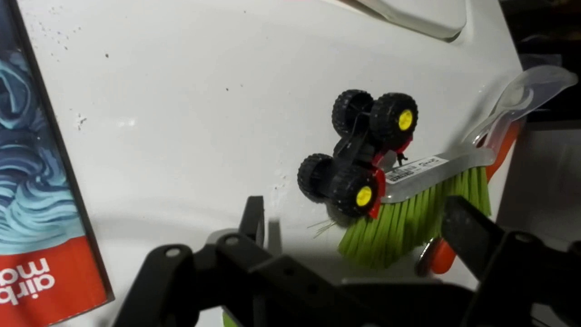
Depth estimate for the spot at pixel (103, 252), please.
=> 19.4 centimeters from the camera.
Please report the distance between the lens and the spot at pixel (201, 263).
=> Maybe 11.0 centimeters.
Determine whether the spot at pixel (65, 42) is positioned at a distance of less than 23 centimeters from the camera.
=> yes
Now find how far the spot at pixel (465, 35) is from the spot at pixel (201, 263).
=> About 30.7 centimeters.
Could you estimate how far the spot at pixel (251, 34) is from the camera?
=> That's 20.4 centimeters.
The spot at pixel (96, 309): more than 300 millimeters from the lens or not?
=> no
